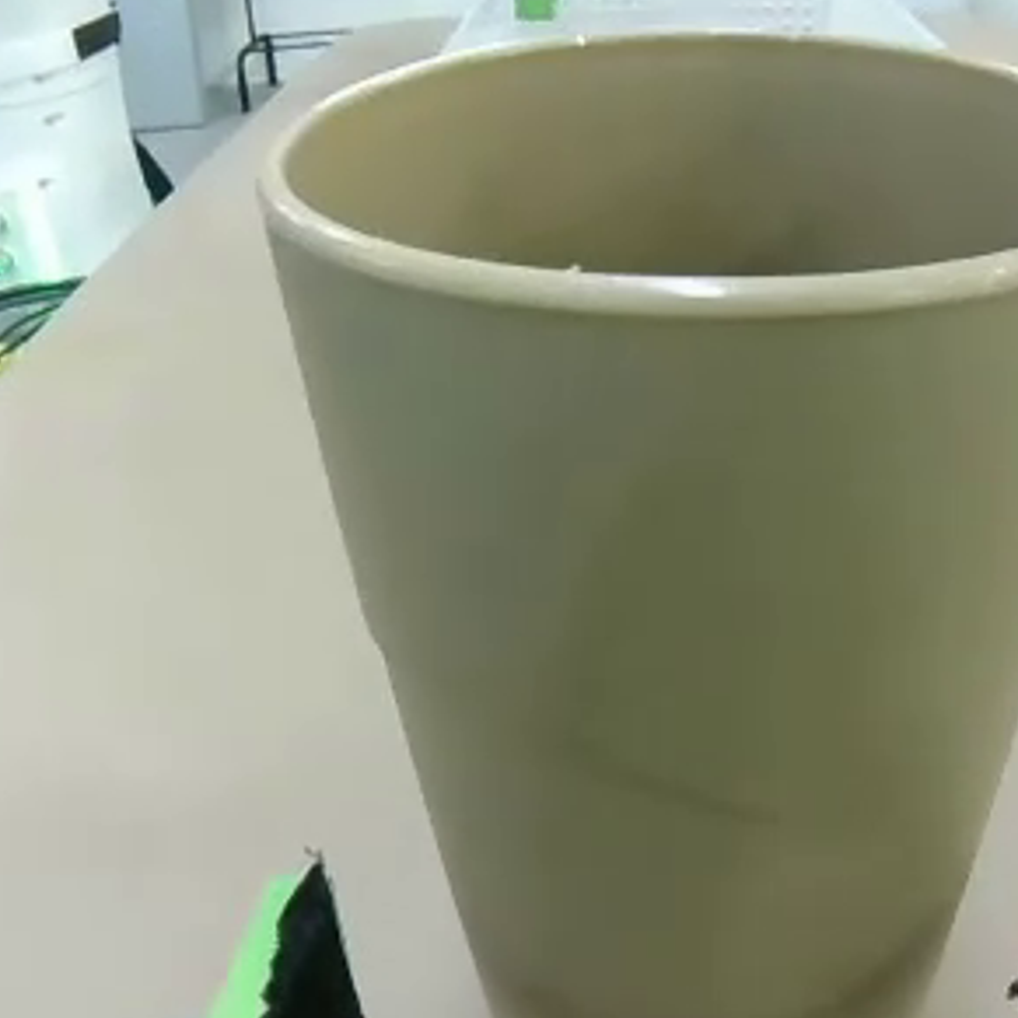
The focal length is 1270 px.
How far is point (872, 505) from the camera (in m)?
0.098
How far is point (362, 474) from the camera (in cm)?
10.8
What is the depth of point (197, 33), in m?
3.633
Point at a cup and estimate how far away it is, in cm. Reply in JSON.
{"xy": [711, 554], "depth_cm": 9.8}
